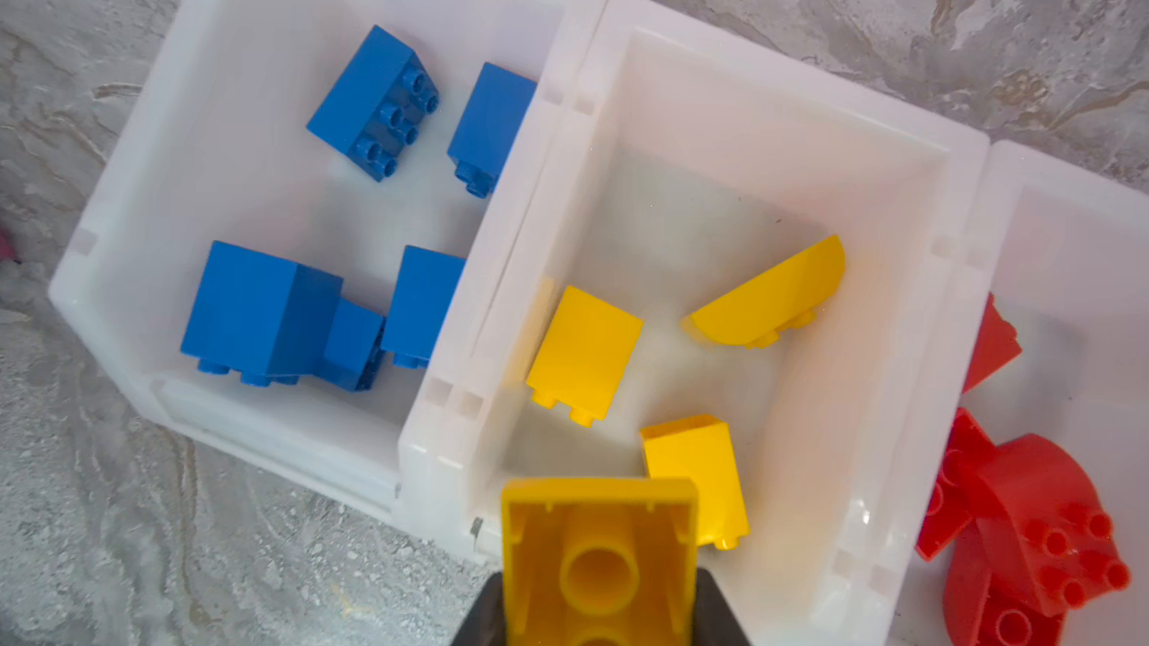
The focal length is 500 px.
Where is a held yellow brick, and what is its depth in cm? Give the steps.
Position in the image: (599, 619)
Opposite edges: (506, 623), (691, 623)
Size in pixels = 691 - 506 = 185 px
Physical size ≈ 3.0 cm
Distance from the camera = focal length × physical size / size in pixels = 500 × 3.0 / 185 = 8.1 cm
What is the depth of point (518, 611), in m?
0.081
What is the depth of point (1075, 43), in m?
0.232
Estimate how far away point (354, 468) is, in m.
0.173
